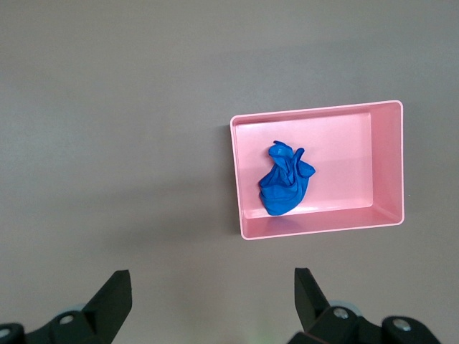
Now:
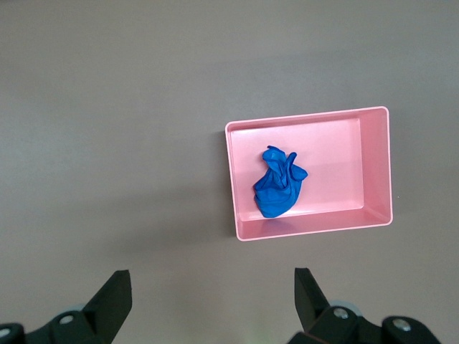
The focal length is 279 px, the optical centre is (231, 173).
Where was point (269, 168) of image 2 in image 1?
[275, 164]
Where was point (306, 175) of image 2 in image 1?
[314, 171]
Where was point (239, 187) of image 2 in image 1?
[244, 183]
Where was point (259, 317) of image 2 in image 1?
[263, 317]
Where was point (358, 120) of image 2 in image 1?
[369, 114]
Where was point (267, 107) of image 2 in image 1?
[274, 100]
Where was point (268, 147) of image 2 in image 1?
[274, 142]
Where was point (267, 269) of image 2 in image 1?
[271, 268]
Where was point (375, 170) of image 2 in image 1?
[386, 168]
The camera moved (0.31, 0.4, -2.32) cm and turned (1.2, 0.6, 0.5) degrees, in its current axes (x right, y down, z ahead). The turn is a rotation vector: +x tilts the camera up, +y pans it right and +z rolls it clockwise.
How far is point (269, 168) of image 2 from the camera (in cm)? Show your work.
Same point in image 1: (275, 164)
Lens distortion: small
Corrected for the turn = (275, 164) rotated by (-1.2, -0.6, -0.5) degrees = (272, 169)
Parallax in x = 272 - 269 = 3 px, too small to triangulate
Estimated depth ≈ 63.8 cm
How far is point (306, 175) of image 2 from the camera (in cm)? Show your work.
Same point in image 1: (314, 171)
Lens distortion: small
Corrected for the turn = (314, 171) rotated by (-1.2, -0.6, -0.5) degrees = (311, 176)
Parallax in x = 311 - 306 = 5 px, too small to triangulate
Estimated depth ≈ 63.0 cm
